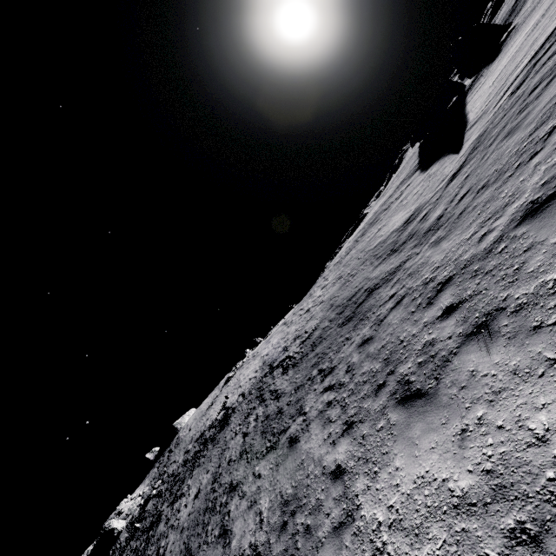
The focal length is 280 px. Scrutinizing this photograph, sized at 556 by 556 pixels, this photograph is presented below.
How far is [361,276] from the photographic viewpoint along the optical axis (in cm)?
1650

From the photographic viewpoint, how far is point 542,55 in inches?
418

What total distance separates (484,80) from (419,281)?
81.5ft

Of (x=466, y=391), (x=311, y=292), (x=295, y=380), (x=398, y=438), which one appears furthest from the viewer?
(x=311, y=292)

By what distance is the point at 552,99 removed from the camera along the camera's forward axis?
23.7 feet

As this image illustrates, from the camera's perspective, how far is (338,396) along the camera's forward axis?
854 cm

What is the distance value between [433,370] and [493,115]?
13.4m

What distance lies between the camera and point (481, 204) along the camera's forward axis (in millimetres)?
7484

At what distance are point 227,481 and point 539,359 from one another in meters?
14.2

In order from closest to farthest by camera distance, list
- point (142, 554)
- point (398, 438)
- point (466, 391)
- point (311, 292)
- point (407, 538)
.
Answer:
point (407, 538)
point (466, 391)
point (398, 438)
point (142, 554)
point (311, 292)

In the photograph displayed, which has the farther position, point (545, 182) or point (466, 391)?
point (545, 182)

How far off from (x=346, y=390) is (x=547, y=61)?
13.1 metres

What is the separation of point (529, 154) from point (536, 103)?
3128mm

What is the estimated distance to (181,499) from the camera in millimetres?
19875

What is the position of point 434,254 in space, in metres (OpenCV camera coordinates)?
(4.74, -0.70, 8.41)

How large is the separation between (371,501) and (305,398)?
725 centimetres

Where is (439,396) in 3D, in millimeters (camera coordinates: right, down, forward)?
(2568, 1890, 4430)

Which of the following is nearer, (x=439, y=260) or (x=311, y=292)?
(x=439, y=260)

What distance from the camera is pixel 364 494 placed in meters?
4.66

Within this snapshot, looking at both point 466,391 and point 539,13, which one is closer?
point 466,391

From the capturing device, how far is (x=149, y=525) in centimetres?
2444

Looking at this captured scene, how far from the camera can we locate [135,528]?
89.1 ft

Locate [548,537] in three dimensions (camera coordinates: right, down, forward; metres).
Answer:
(2.10, 2.02, 2.16)
